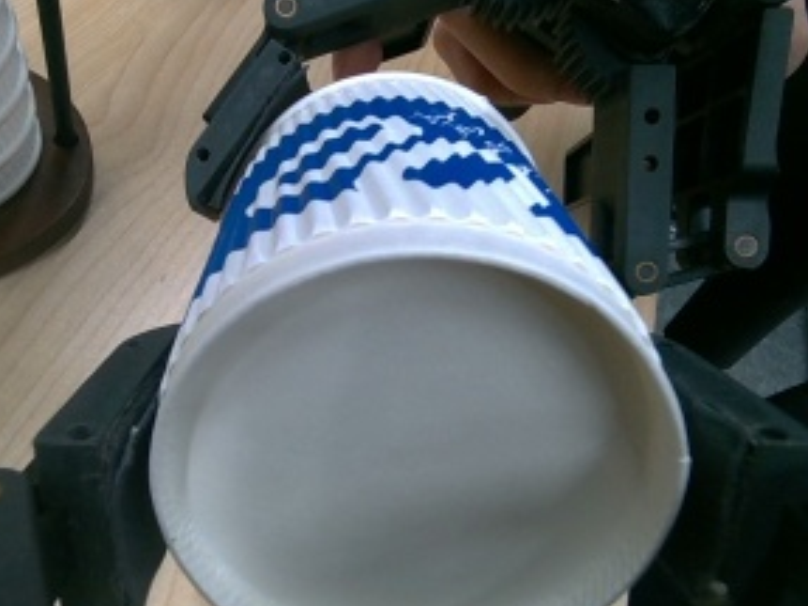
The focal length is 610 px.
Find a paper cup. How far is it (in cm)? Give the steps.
Location: (420, 449)
Endpoints: (172, 545), (596, 258)
Span in the image = sqrt((596 - 172)**2 + (545 - 258)**2) = 512 px
Actual span ~ 5.8 cm
Distance = focal length * actual span / span in the image = 610 * 5.8 / 512 = 6.9 cm
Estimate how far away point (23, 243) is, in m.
0.204
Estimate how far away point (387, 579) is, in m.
0.076
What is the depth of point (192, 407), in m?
0.068
